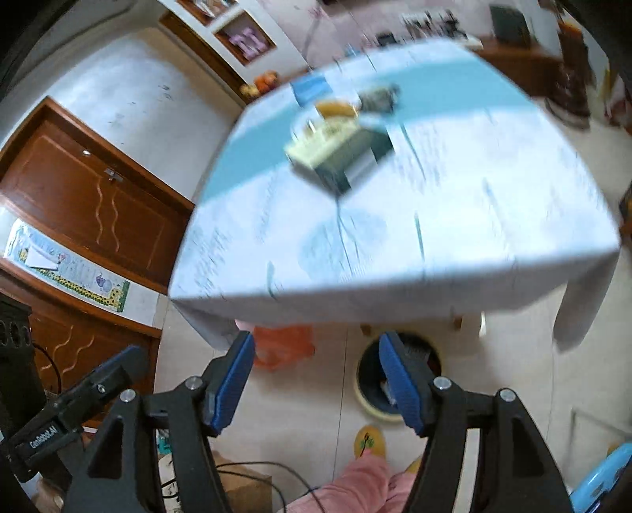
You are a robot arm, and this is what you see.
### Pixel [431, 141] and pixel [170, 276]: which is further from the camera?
pixel [170, 276]

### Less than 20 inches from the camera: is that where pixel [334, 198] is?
yes

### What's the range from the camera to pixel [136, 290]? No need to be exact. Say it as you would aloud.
fifty-nine inches

